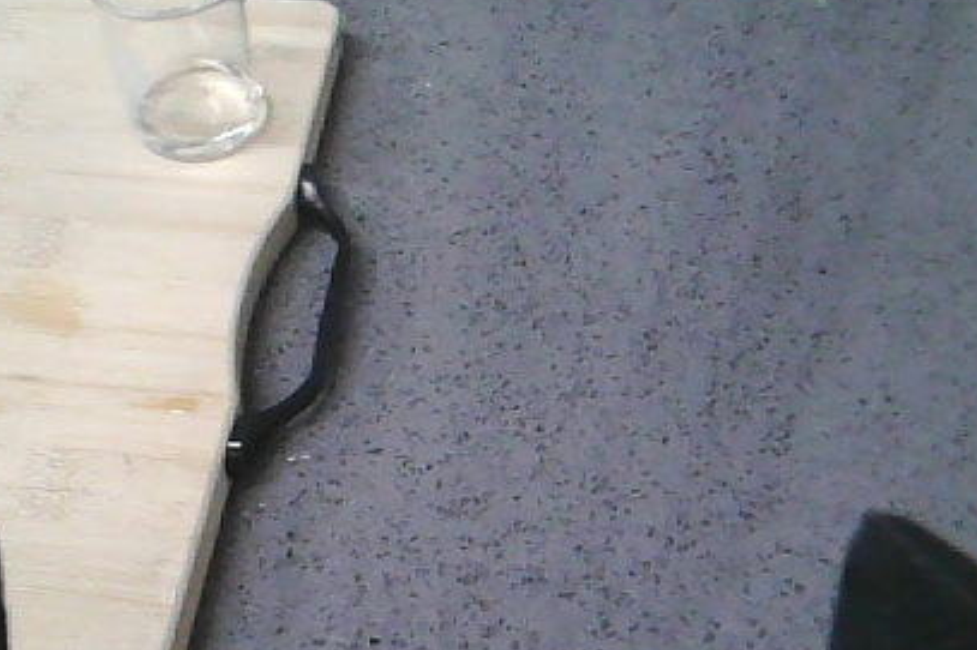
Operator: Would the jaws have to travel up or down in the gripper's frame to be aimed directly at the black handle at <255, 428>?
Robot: down
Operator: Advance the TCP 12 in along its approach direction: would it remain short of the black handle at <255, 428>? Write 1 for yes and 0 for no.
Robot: 0
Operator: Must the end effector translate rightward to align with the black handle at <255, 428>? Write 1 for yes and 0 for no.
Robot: 0
